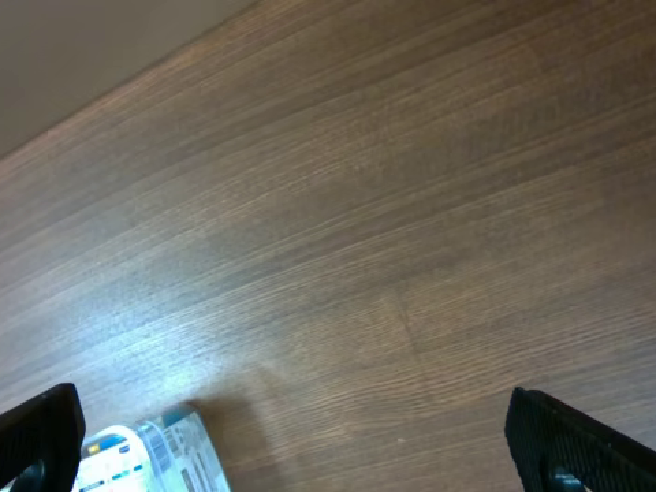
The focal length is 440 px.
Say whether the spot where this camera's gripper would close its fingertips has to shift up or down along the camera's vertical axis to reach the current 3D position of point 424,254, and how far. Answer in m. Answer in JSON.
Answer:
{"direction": "up", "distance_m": 0.027}

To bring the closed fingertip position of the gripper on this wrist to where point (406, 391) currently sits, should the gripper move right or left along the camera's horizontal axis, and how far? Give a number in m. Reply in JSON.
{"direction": "right", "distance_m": 0.067}

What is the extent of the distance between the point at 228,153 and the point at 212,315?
147 mm

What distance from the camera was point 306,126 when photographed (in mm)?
387

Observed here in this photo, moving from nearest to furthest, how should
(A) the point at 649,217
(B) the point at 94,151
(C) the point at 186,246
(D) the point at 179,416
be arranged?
(A) the point at 649,217 < (D) the point at 179,416 < (C) the point at 186,246 < (B) the point at 94,151

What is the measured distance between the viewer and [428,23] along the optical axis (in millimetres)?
368

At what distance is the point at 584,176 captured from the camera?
13.25 inches

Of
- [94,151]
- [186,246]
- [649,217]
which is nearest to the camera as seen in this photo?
[649,217]

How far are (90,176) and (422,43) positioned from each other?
0.34m

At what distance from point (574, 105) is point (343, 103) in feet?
0.58

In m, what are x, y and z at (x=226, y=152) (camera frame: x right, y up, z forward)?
(-0.094, 0.086, 0.402)

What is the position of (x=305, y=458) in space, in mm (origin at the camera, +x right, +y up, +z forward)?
(-19, -178, 369)

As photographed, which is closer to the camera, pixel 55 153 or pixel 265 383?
pixel 265 383

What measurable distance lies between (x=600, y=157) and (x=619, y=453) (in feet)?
1.07

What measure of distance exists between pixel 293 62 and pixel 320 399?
29.4 centimetres

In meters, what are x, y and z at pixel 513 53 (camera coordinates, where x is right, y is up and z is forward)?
(0.145, 0.151, 0.352)

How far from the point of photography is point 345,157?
0.38 m

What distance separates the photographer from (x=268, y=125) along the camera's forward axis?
1.295ft

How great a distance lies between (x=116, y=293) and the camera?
420 millimetres

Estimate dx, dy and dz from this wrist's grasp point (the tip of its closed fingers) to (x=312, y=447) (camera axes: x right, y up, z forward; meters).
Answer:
(-0.008, -0.133, 0.274)

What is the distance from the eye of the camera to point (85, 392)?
42.1 cm

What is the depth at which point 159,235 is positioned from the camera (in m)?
0.41

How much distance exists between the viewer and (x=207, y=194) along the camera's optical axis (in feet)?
1.33

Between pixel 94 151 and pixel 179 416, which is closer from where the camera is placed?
pixel 179 416

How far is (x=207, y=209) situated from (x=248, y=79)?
0.12 m

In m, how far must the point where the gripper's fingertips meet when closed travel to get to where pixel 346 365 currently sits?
0.28
